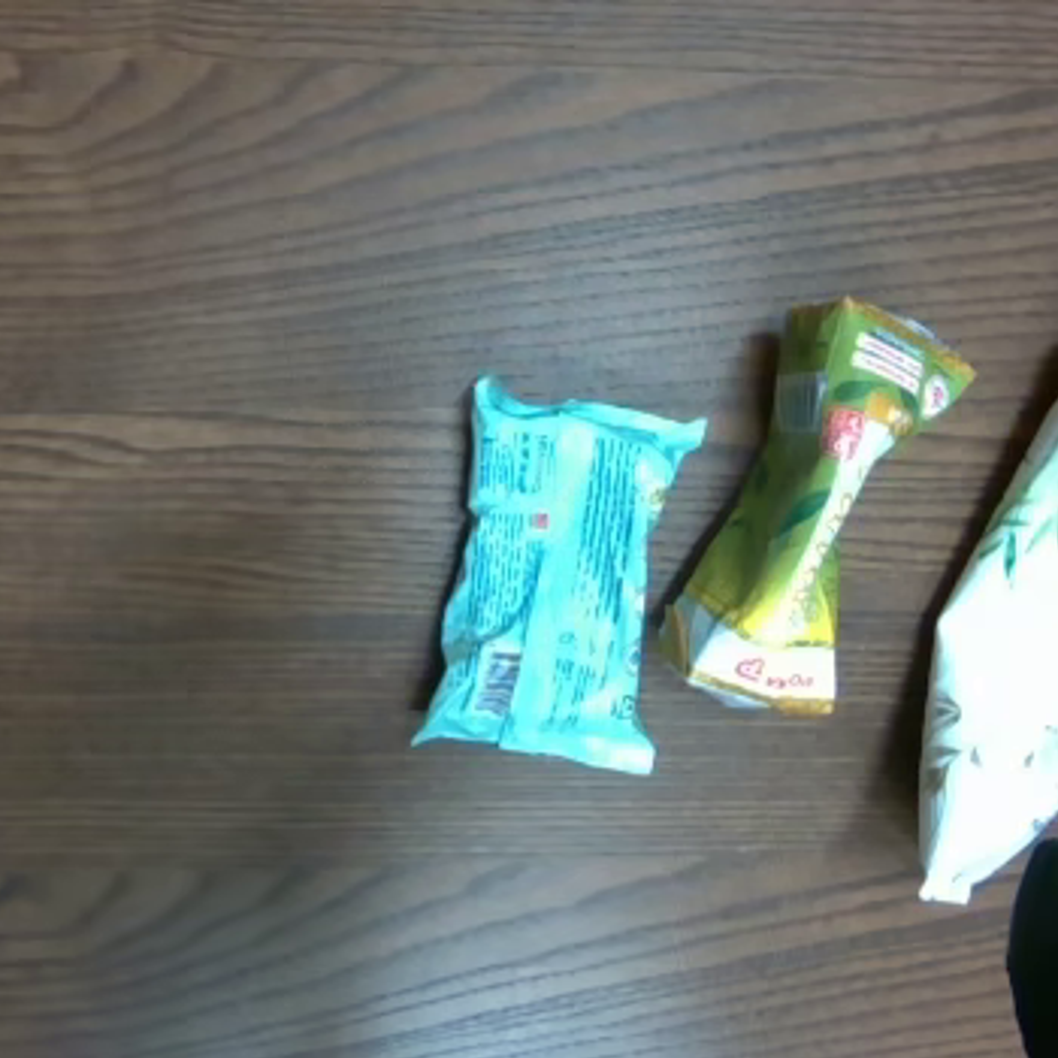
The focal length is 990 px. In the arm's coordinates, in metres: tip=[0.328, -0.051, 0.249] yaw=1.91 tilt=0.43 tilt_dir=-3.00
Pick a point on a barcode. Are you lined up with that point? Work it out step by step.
Barcode: at (500, 669)
Going straight down, the gripper lands at: (414, 616)
Offset right in the picture ≈ 0.029 m
Offset up in the picture ≈ -0.015 m
Picture right, in the arm's axes = (cos(yaw), sin(yaw)) = (cos(1.91), sin(1.91)) = (-0.333, 0.943)
Picture up, in the arm's axes = (-sin(yaw), cos(yaw)) = (-0.943, -0.333)
Move = offset right × picture right + offset up × picture up = 0.029 × (-0.333, 0.943) + (-0.015) × (-0.943, -0.333) = (0.004, 0.032) m
Target = tip + move = (0.328, -0.051) + (0.004, 0.032) = (0.332, -0.019) m
Distance to move = √(0.004² + 0.032²) = 0.032 m
Lined up (within 0.02 m)? 0.032 ≥ 0.02, so no
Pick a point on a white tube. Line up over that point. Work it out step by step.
White tube: at (1053, 618)
Going straight down, the gripper lands at: (414, 616)
Offset right in the picture ≈ 0.217 m
Offset up in the picture ≈ 0.002 m
Picture right, in the arm's axes = (cos(yaw), sin(yaw)) = (cos(1.91), sin(1.91)) = (-0.333, 0.943)
Picture up, in the arm's axes = (-sin(yaw), cos(yaw)) = (-0.943, -0.333)
Move = offset right × picture right + offset up × picture up = 0.217 × (-0.333, 0.943) + 0.002 × (-0.943, -0.333) = (-0.074, 0.204) m
Target = tip + move = (0.328, -0.051) + (-0.074, 0.204) = (0.254, 0.153) m
Distance to move = √((-0.074)² + 0.204²) = 0.217 m
Lined up to begin with (within 0.02 m)? 0.217 ≥ 0.02, so no
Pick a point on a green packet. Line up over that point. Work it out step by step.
Green packet: at (872, 376)
Going straight down, the gripper lands at: (414, 616)
Offset right in the picture ≈ 0.136 m
Offset up in the picture ≈ 0.078 m
Picture right, in the arm's axes = (cos(yaw), sin(yaw)) = (cos(1.91), sin(1.91)) = (-0.333, 0.943)
Picture up, in the arm's axes = (-sin(yaw), cos(yaw)) = (-0.943, -0.333)
Move = offset right × picture right + offset up × picture up = 0.136 × (-0.333, 0.943) + 0.078 × (-0.943, -0.333) = (-0.119, 0.102) m
Target = tip + move = (0.328, -0.051) + (-0.119, 0.102) = (0.209, 0.051) m
Distance to move = √((-0.119)² + 0.102²) = 0.157 m
Lined up to begin with (within 0.02 m)? 0.157 ≥ 0.02, so no
